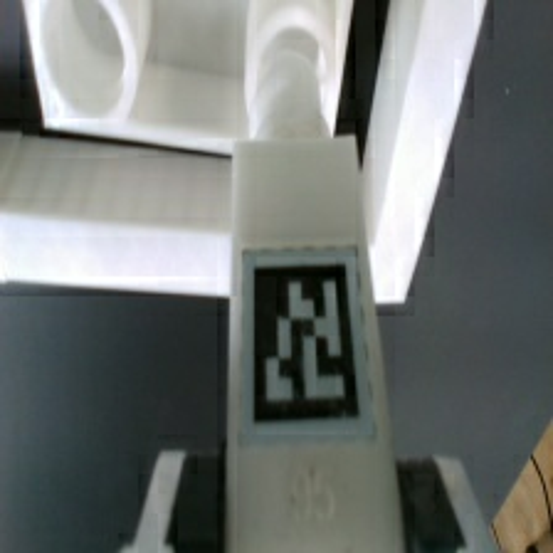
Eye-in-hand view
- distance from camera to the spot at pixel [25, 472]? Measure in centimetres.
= 26.5
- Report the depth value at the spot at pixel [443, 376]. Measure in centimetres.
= 24.5
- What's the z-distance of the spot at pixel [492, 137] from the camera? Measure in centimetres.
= 17.8
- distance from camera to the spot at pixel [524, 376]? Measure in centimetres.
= 25.0
